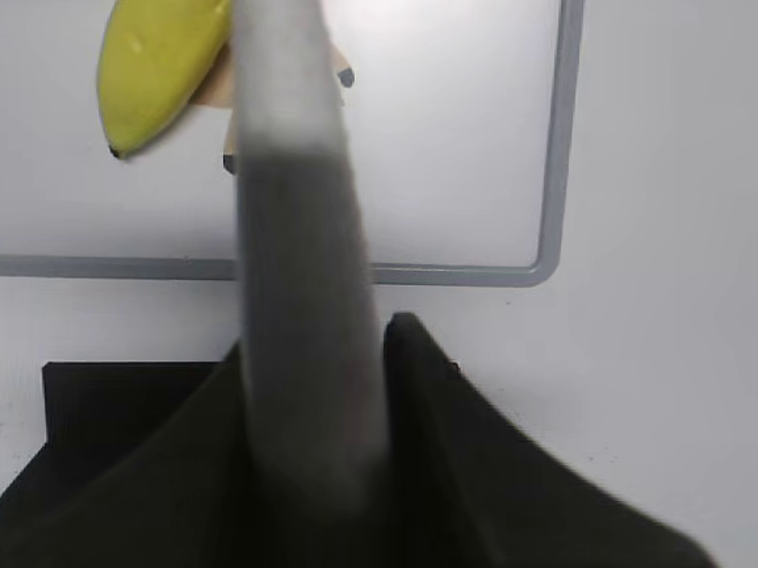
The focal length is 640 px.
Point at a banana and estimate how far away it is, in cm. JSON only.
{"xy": [167, 33], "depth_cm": 19.0}
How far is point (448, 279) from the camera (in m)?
0.23
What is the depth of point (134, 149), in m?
0.23
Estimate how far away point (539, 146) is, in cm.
22.2
